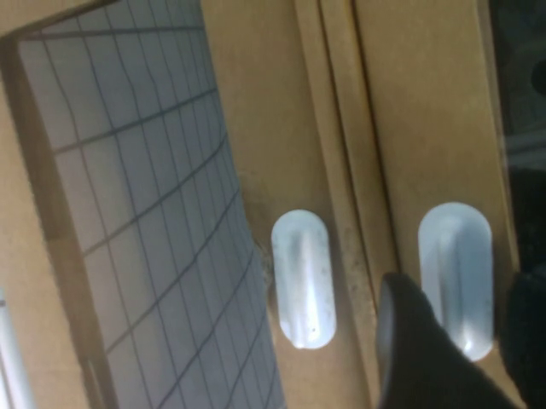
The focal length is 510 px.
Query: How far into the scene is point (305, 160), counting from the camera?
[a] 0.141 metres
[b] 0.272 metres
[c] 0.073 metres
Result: a
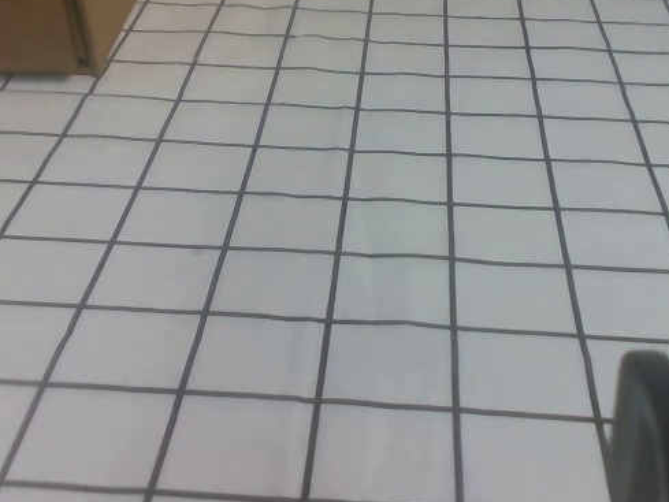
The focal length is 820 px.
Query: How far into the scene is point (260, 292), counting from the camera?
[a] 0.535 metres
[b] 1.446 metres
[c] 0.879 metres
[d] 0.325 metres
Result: d
